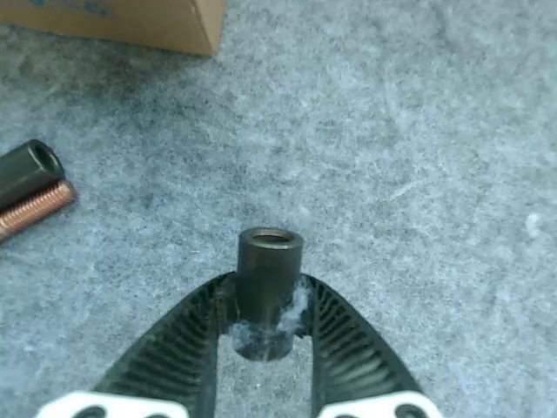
The scene depth at the point at (182, 366) is 0.087 meters.
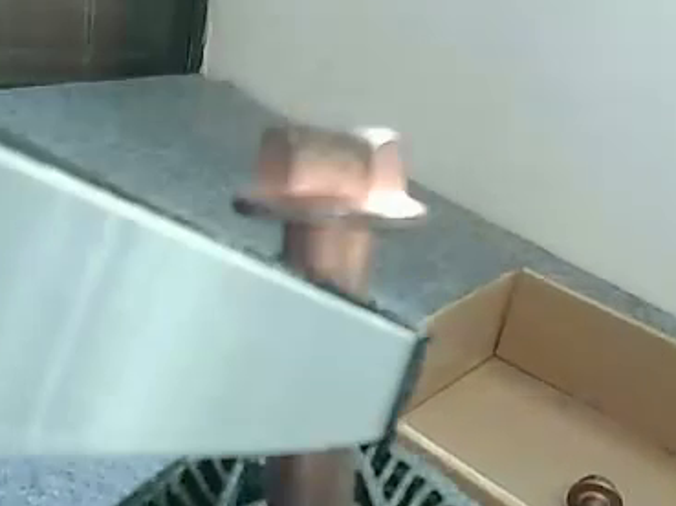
The scene depth at the point at (310, 215) is 0.074 meters.
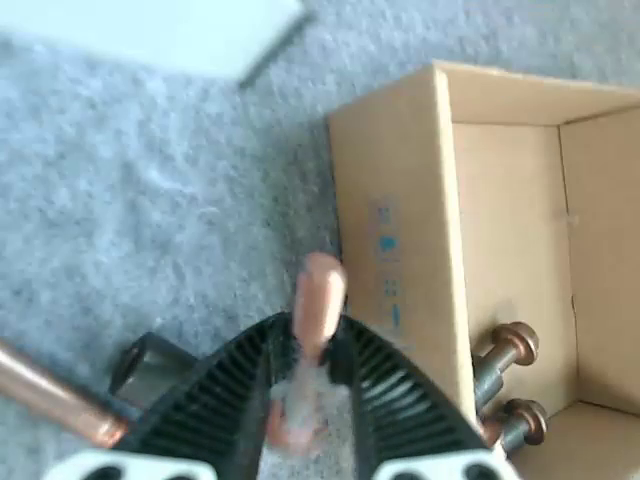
The scene depth at the pinkish rod at (320, 290) is 0.103 meters.
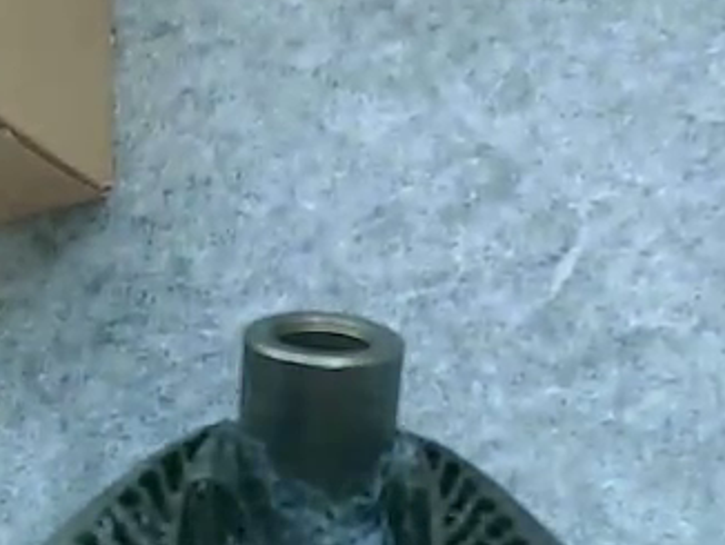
The scene depth at the dark sleeve at (323, 385) is 0.102 meters.
